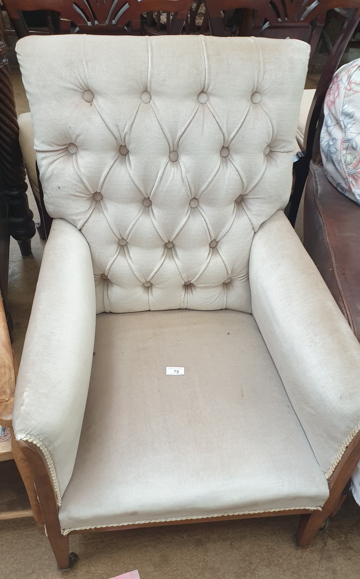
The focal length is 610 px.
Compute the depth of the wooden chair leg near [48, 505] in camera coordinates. Looks like 1.20 metres.
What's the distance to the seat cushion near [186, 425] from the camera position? Depth: 1.33 metres.
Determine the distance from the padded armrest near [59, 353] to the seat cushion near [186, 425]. 0.33 metres
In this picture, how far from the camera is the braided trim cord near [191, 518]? 1.30 metres from the camera.
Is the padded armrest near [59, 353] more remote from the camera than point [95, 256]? No.
